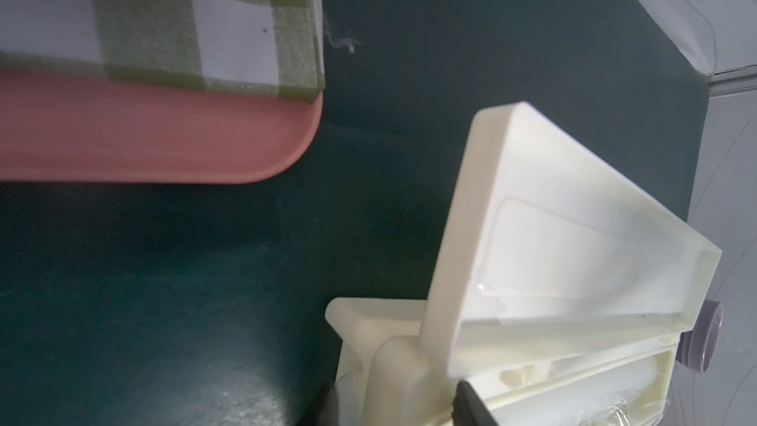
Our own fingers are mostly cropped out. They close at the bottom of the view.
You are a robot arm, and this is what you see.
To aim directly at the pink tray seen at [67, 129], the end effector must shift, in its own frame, up.
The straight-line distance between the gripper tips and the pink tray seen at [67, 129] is 5 inches.
